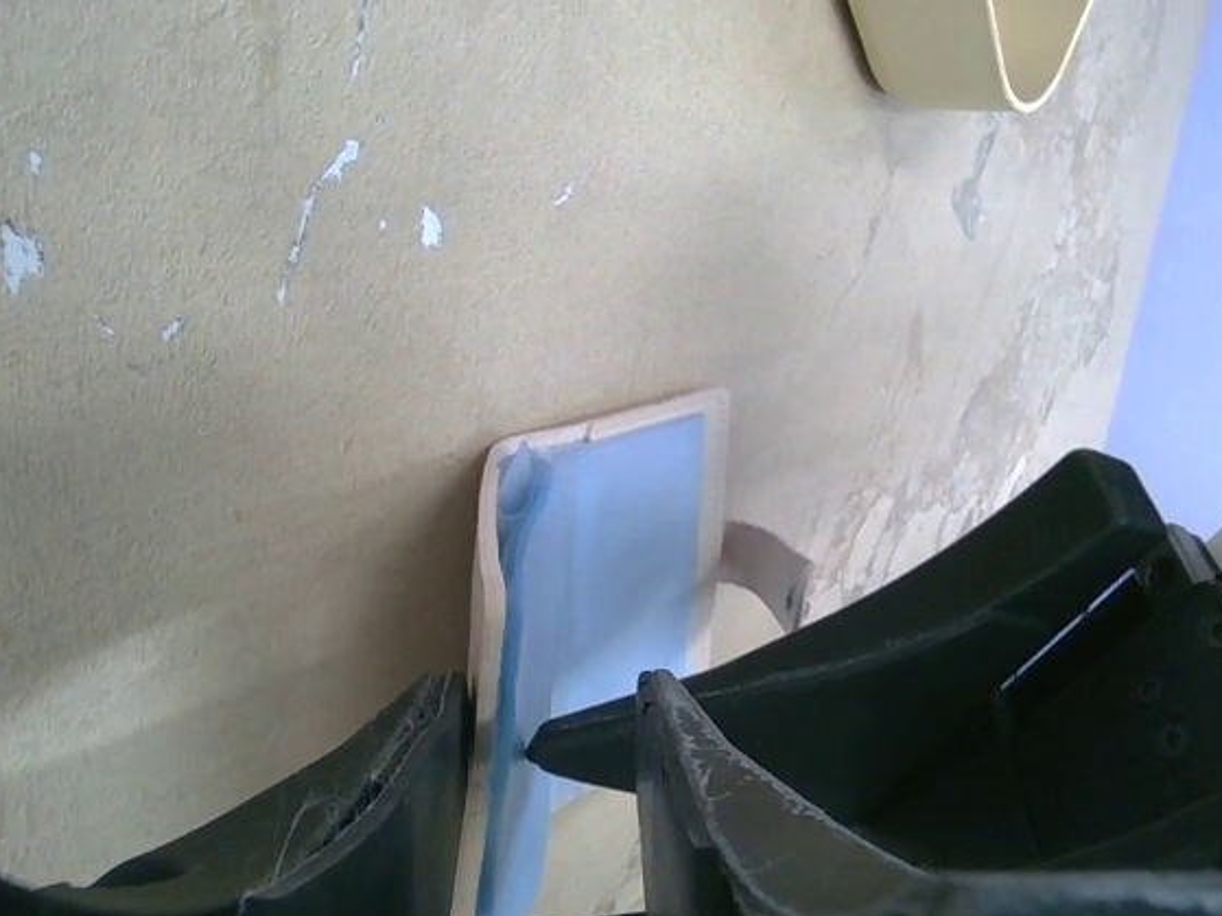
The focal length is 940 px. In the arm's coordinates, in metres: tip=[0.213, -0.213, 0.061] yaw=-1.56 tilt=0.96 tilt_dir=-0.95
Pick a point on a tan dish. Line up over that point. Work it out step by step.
Tan dish: at (962, 53)
Spot straight below the gripper: (342, 599)
Offset right in the picture ≈ 0.178 m
Offset up in the picture ≈ 0.111 m
Picture right, in the arm's axes = (cos(yaw), sin(yaw)) = (cos(-1.56), sin(-1.56)) = (0.011, -1.000)
Picture up, in the arm's axes = (-sin(yaw), cos(yaw)) = (1.000, 0.011)
Move = offset right × picture right + offset up × picture up = 0.178 × (0.011, -1.000) + 0.111 × (1.000, 0.011) = (0.113, -0.177) m
Target = tip + move = (0.213, -0.213) + (0.113, -0.177) = (0.326, -0.390) m
Distance to move = √(0.113² + (-0.177)²) = 0.210 m
Already lined up (within 0.02 m)? 0.210 ≥ 0.02, so no
